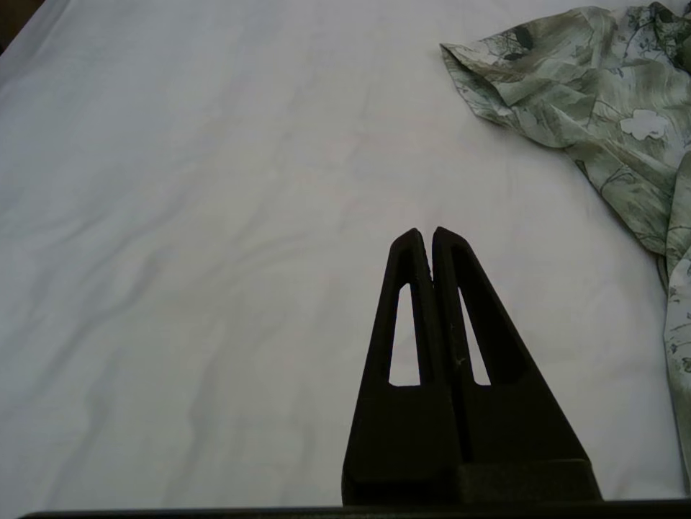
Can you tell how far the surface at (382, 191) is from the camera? 14.8 in
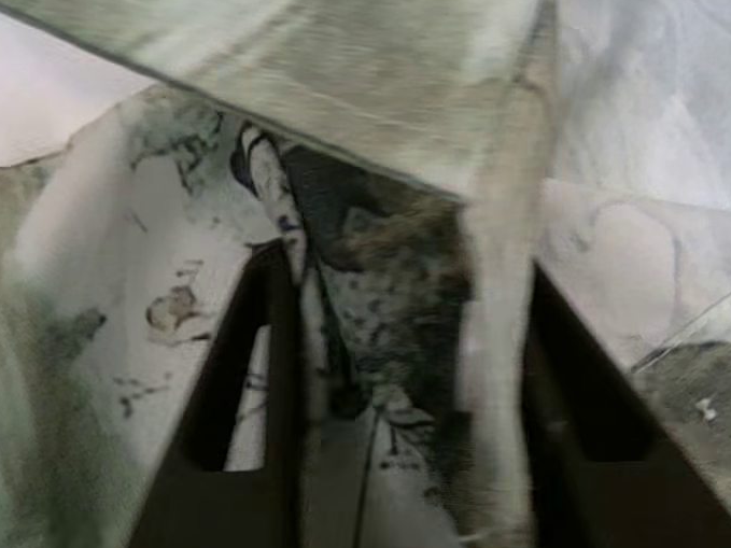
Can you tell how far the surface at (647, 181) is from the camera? 5.9 in
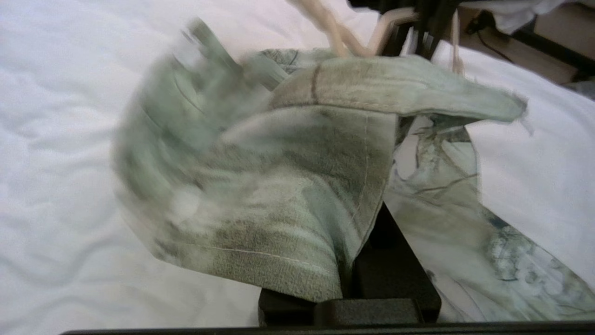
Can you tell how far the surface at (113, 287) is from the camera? 11.8 in
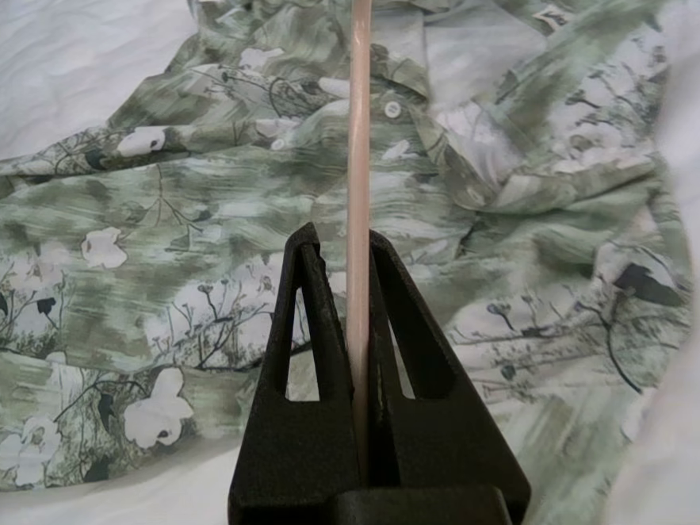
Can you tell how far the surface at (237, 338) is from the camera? 11.8 in
